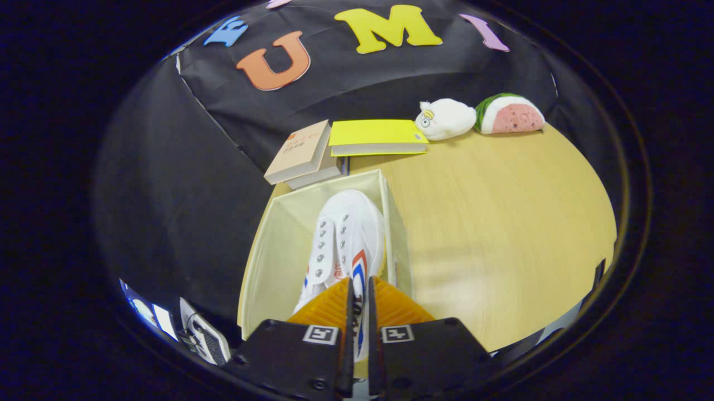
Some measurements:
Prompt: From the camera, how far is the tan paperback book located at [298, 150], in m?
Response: Its depth is about 0.458 m.

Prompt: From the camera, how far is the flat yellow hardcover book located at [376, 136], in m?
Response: Its depth is about 0.442 m.

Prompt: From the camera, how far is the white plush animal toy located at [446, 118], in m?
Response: Its depth is about 0.396 m.

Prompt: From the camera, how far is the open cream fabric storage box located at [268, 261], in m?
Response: Its depth is about 0.240 m.

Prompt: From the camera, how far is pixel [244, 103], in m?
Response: Its depth is about 0.549 m.

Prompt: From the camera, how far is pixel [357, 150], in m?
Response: Its depth is about 0.436 m.

